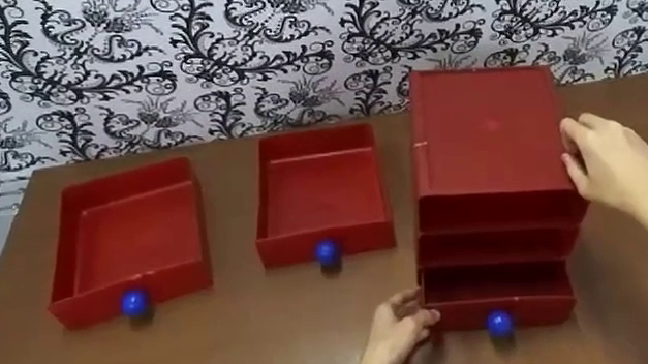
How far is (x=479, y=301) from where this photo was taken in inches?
25.57

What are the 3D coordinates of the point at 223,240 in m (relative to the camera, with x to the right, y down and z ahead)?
(-0.140, 0.080, 0.823)

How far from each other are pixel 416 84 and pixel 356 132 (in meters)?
0.222

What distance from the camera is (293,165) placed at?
88.9 centimetres

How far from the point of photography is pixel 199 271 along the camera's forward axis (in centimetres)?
76.6

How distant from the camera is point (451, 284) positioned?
2.354 ft

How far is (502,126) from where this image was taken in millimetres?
617

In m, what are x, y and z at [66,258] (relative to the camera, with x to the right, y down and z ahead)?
(-0.357, 0.102, 0.843)

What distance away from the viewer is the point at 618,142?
0.474m

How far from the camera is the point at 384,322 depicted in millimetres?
620

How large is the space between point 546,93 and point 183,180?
531 mm

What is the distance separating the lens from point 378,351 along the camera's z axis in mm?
573

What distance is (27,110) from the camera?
0.873m

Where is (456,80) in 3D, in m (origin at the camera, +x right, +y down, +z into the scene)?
(0.165, -0.126, 0.649)
